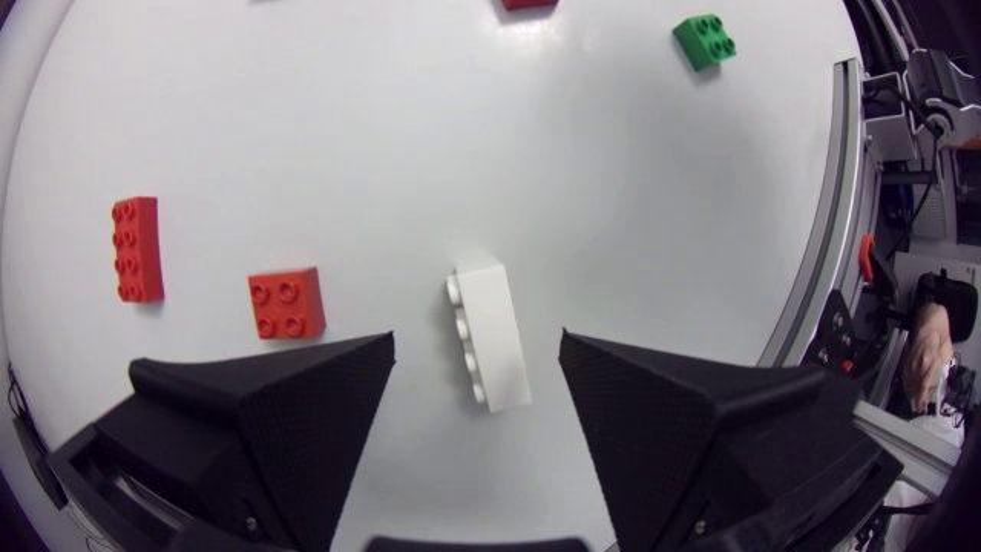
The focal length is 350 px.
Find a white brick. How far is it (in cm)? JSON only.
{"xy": [494, 330], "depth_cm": 14.7}
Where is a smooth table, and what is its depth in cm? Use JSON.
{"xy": [460, 138], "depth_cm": 16.0}
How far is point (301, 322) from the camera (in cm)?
14.1
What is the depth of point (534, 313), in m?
0.17
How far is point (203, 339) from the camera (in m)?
0.16
